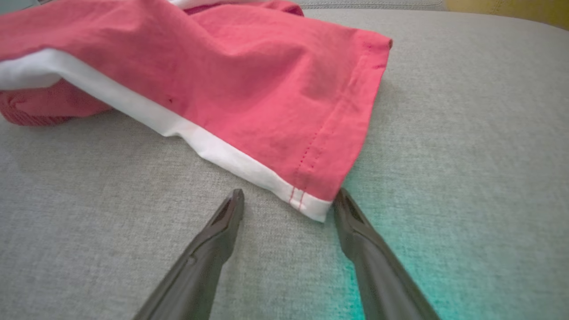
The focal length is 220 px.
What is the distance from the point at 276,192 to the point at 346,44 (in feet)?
0.389

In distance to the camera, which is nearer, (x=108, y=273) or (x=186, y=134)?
(x=108, y=273)

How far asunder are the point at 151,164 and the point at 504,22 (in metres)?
0.396

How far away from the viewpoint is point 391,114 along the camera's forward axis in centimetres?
14.1

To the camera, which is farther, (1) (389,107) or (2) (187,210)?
(1) (389,107)

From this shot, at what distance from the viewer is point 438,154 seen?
12.2 cm

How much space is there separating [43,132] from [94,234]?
0.355 feet

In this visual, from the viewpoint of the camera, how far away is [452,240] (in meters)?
0.096

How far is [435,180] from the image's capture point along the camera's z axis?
11.3 centimetres

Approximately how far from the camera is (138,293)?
0.296 ft

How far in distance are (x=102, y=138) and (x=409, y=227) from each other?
0.188 m

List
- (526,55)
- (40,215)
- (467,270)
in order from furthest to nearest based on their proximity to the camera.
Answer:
1. (526,55)
2. (40,215)
3. (467,270)

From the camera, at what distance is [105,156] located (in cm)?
13.2

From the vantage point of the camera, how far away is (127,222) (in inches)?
4.25

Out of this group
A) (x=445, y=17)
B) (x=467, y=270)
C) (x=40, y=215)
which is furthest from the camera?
(x=445, y=17)

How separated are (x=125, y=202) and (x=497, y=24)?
0.396m

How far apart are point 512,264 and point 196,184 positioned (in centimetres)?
15.2

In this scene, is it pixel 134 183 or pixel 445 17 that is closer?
pixel 134 183

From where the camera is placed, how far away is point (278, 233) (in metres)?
0.102

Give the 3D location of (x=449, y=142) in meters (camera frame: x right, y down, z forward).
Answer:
(0.097, -0.021, 0.127)

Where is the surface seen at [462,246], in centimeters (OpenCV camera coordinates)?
(7.9, 3.1, 9.5)

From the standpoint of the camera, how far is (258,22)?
0.152 meters

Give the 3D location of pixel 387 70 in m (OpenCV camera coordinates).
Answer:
(0.081, -0.084, 0.170)
